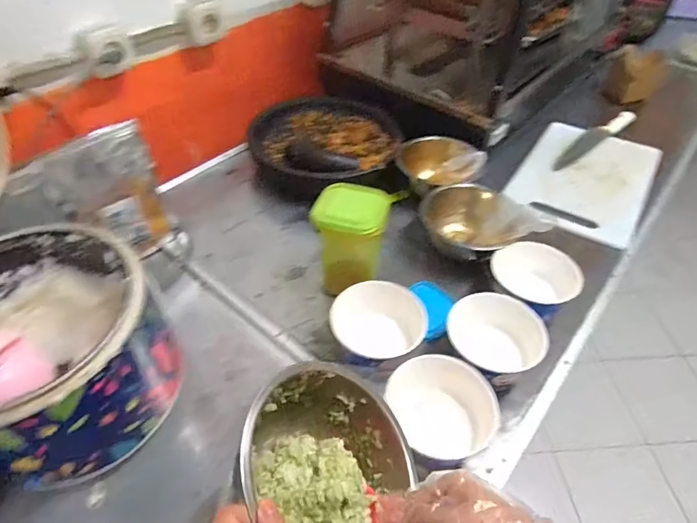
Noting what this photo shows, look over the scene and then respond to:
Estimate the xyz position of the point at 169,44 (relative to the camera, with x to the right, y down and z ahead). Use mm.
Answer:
(-365, -443, 916)

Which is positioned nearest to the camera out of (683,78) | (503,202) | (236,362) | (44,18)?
(236,362)

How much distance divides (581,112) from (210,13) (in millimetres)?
1046

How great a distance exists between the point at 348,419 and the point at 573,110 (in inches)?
48.95

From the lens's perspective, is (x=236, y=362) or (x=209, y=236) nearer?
(x=236, y=362)

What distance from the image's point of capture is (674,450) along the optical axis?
4.617ft

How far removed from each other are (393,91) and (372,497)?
35.98 inches

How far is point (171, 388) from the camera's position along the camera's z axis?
57.1 cm

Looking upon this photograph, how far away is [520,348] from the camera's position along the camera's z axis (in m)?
0.643

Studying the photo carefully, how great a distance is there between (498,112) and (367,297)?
535 mm

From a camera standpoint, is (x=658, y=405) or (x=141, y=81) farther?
(x=658, y=405)

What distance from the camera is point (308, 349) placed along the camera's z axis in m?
0.655

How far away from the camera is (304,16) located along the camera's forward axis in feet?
3.848

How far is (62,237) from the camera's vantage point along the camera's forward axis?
54.4 centimetres

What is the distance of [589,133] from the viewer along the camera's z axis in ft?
3.409

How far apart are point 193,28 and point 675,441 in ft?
5.817

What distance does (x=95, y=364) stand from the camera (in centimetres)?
43.7

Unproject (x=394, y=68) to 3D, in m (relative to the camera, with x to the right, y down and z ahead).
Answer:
(0.105, -0.439, 1.022)

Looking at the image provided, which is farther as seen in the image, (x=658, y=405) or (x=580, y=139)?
(x=658, y=405)

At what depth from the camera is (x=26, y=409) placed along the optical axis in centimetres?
41.0

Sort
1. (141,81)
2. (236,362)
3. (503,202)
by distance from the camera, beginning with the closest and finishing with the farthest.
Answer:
(236,362) → (503,202) → (141,81)

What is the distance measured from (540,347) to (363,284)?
0.850 feet

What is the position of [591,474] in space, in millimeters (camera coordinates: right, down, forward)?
(685, 600, 1263)
